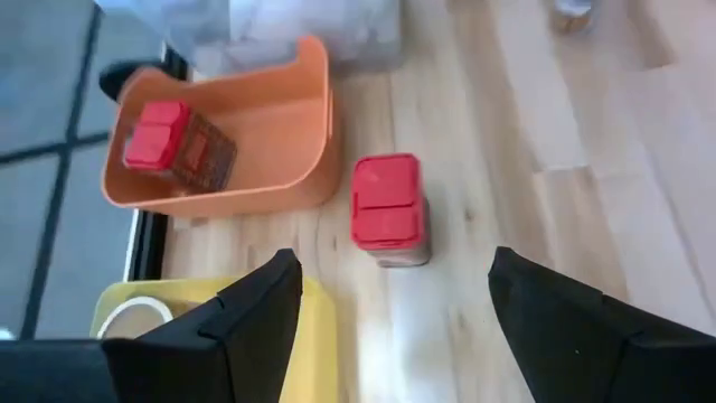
From which side should air be blown at the lid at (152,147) to move it toward the photo's middle, right or left? -> left
If this photo were flipped top-to-bottom, on which side would the lid appear, left or right? -> left
